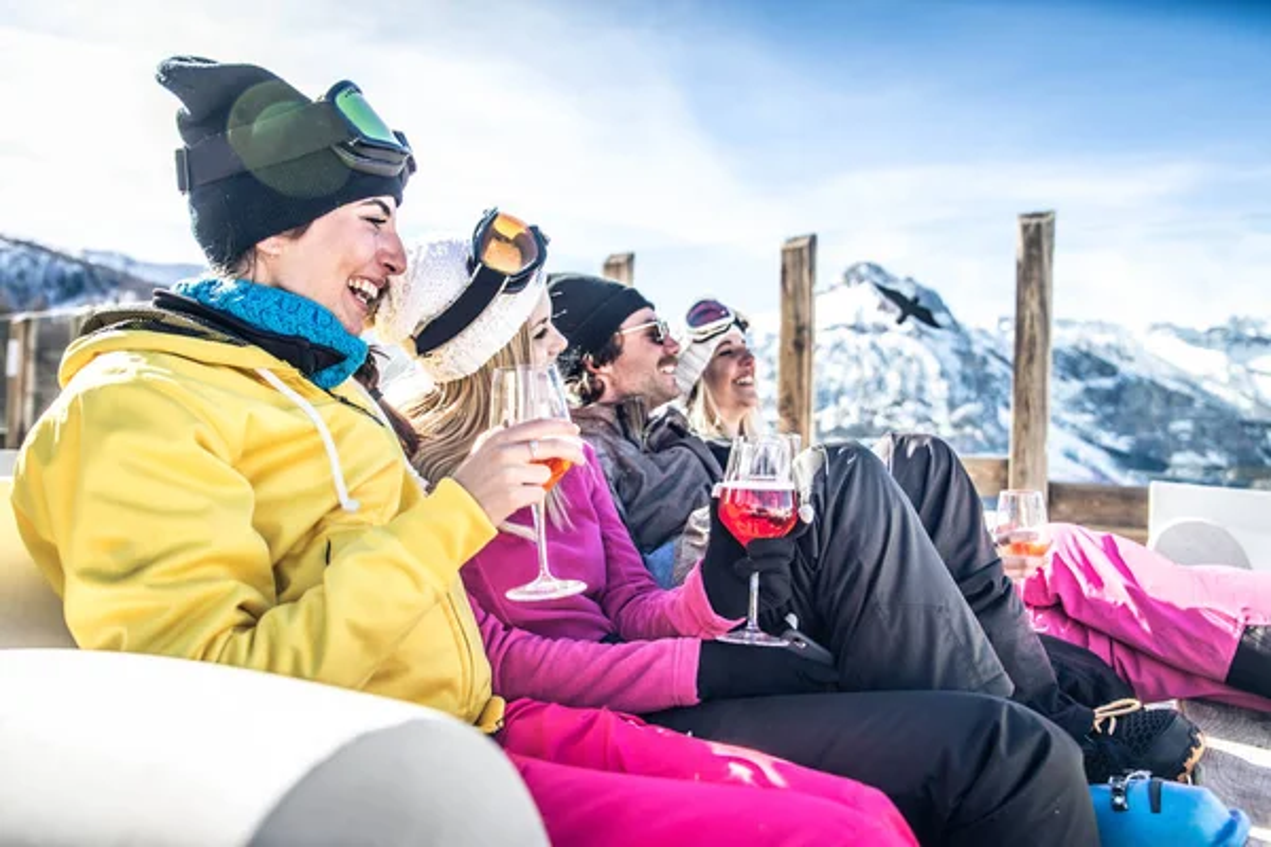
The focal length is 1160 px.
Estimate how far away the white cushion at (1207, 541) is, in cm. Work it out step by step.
Opposite edges: (1150, 541), (1242, 546)
Actual span ≈ 34.5 cm
Span in the image = √((1242 − 1150)² + (546 − 541)²) = 92 px
Distance from the camera = focal length × actual span / span in the image = 1160 × 34.5 / 92 = 435.0 cm
